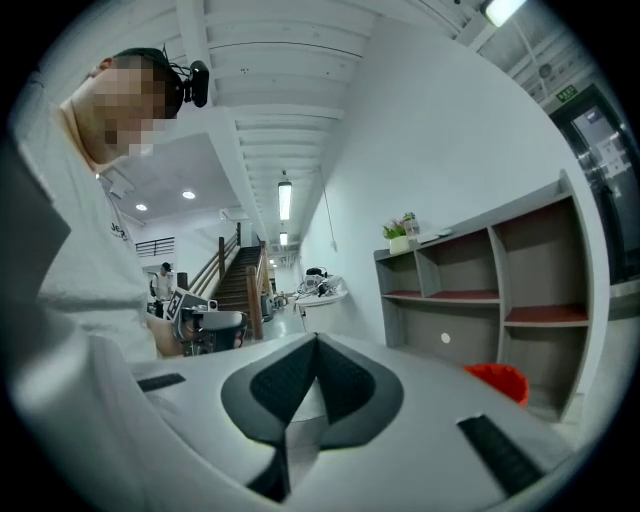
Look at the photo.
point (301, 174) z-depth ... 2.25 m
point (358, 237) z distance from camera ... 1.28 m
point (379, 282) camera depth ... 0.83 m
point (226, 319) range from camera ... 0.21 m
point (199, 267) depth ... 2.84 m
